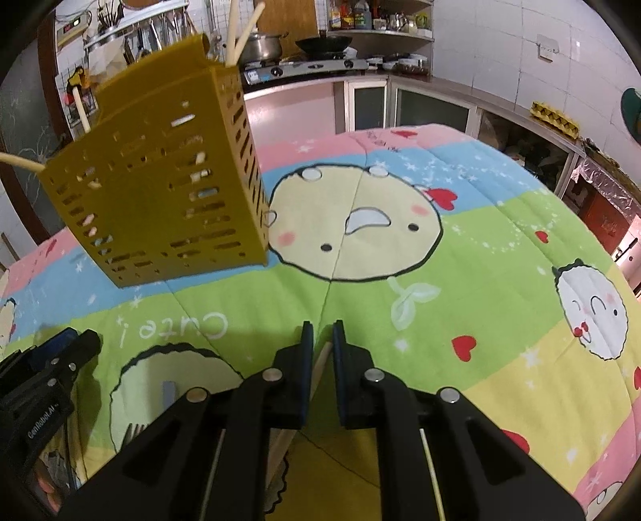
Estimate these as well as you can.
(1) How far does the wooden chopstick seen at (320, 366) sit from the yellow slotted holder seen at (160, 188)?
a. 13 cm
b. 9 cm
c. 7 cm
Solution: a.
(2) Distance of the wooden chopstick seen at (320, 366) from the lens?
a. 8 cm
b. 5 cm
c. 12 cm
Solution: c.
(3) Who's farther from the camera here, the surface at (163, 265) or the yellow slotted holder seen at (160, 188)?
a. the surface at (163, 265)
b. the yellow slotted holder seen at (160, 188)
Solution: a.
